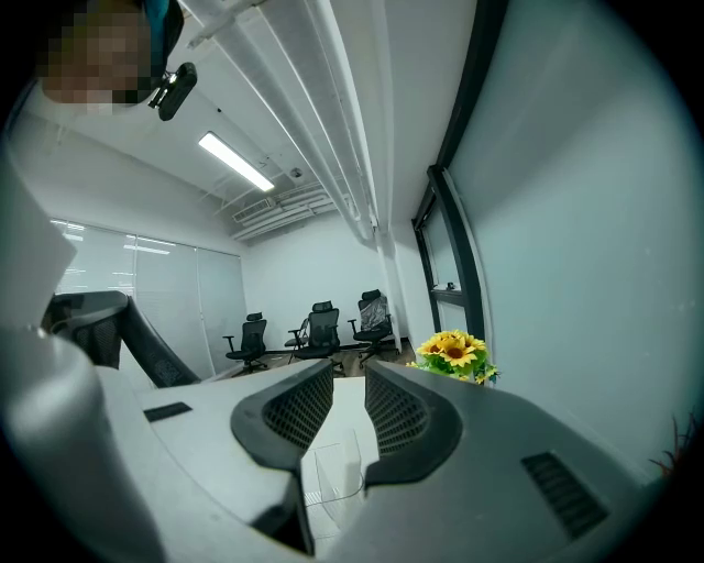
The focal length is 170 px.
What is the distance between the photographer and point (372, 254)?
2.980 meters

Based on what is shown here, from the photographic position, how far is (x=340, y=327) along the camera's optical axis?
9.930 ft

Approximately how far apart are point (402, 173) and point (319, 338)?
226.7cm

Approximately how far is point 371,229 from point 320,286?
1.438 metres

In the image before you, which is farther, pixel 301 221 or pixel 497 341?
pixel 301 221

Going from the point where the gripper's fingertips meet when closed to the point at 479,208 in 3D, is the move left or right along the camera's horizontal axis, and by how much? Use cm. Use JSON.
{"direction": "right", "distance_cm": 67.4}

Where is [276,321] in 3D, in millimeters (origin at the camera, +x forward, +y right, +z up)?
(3259, -1538, -887)

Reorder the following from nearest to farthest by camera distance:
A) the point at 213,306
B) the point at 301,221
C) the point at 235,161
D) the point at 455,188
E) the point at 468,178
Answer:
1. the point at 468,178
2. the point at 455,188
3. the point at 235,161
4. the point at 213,306
5. the point at 301,221

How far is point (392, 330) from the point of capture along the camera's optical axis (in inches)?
93.50

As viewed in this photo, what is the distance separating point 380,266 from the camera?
2.945 meters

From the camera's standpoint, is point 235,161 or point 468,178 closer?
point 468,178

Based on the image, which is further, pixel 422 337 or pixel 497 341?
pixel 422 337

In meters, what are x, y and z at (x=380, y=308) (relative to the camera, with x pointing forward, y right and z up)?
(2.702, 0.501, -0.483)

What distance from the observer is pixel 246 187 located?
8.229 ft

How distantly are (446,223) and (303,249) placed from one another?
2.799 metres

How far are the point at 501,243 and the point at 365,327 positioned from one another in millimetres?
2311

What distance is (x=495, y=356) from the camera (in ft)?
2.342

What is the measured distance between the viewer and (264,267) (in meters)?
3.378

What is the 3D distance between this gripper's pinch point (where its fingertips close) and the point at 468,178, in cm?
104.6

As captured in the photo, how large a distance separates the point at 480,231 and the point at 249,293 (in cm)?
402.3

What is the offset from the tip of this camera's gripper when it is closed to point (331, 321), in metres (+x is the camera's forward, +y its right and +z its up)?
(2.353, -0.270, -0.588)

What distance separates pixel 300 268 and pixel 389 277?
1729 mm

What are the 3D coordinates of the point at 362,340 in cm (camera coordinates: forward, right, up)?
(223.8, 17.6, -85.5)

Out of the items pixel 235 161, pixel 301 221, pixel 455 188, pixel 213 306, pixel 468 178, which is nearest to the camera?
pixel 468 178

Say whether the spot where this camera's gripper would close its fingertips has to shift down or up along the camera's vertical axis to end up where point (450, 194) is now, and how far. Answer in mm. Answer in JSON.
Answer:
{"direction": "up", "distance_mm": 581}

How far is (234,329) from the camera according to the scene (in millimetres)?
2871

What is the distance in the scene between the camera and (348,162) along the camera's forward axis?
1.029 m
